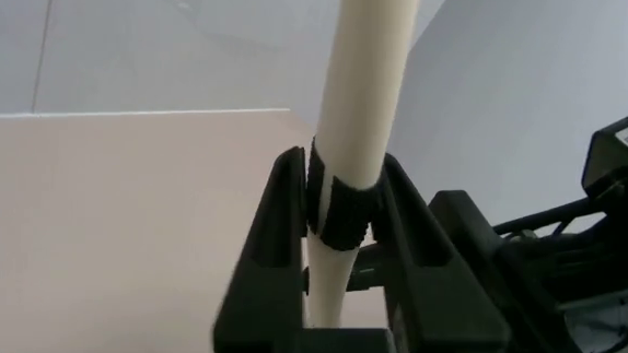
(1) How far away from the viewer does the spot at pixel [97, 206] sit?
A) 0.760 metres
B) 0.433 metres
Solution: B
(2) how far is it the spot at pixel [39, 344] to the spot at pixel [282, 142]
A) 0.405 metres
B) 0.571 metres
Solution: B
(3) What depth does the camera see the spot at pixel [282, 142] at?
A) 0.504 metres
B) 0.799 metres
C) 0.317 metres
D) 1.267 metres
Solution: B
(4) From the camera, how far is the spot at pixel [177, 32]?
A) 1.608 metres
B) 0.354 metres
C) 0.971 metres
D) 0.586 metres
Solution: D
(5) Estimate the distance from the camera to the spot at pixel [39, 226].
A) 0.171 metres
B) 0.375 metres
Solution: B
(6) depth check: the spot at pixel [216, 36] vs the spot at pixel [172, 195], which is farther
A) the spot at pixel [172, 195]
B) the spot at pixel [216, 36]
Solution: B
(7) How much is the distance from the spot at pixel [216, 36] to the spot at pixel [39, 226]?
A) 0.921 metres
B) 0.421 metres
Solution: B
